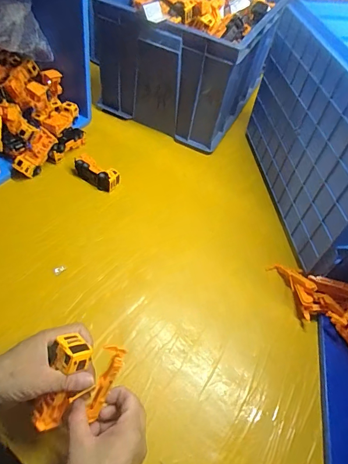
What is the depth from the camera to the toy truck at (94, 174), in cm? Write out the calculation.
Edge pixels: (73, 163), (117, 185)
Physical size across the view ≈ 10.7 cm
Apparent size = sqrt((117 - 73)^2 + (185 - 163)^2) = 49 px
Focal length ≈ 330 px
Depth = focal length * physical size / apparent size = 330 * 10.7 / 49 = 72.1 cm
